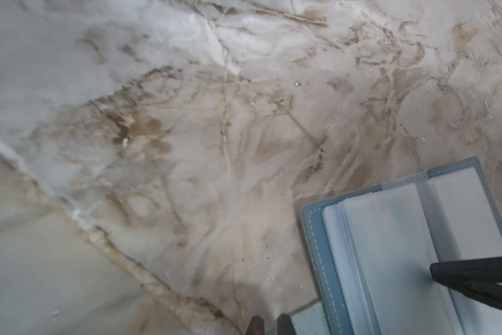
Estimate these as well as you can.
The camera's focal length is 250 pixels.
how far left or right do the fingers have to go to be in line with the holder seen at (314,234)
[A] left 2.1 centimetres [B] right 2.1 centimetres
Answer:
B
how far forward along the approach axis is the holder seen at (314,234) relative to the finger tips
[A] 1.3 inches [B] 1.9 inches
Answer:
A
